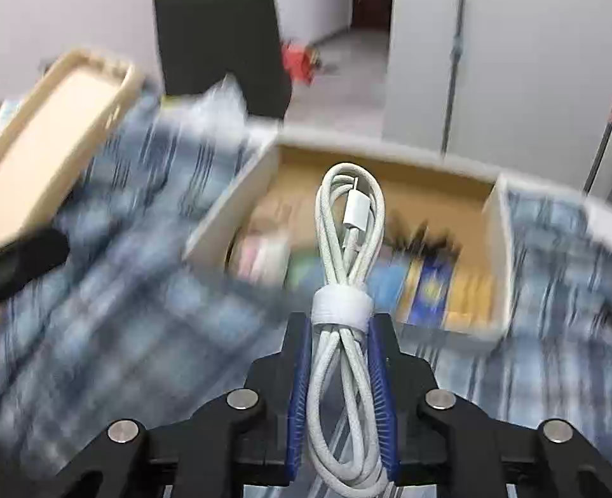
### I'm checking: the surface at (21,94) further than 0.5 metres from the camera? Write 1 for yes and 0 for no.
1

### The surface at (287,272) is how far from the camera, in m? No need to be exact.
0.31 metres

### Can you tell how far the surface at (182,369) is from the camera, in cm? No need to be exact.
26 centimetres

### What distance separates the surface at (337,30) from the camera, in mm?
3510 millimetres

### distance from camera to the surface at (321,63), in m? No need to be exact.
2.88 metres

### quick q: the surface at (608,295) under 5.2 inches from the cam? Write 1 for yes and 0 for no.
0

